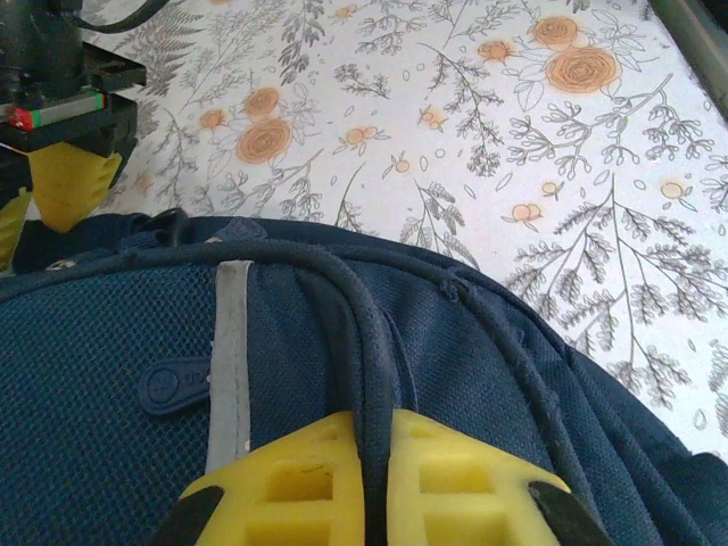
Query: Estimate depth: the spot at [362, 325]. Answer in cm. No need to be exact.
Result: approx. 9 centimeters
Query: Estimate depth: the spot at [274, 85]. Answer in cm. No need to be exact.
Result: approx. 32 centimeters
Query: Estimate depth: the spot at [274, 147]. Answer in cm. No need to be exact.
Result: approx. 29 centimeters
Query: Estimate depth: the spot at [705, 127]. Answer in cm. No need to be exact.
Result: approx. 22 centimeters
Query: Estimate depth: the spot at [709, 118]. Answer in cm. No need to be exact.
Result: approx. 22 centimeters
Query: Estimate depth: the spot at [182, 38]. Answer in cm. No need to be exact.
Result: approx. 39 centimeters
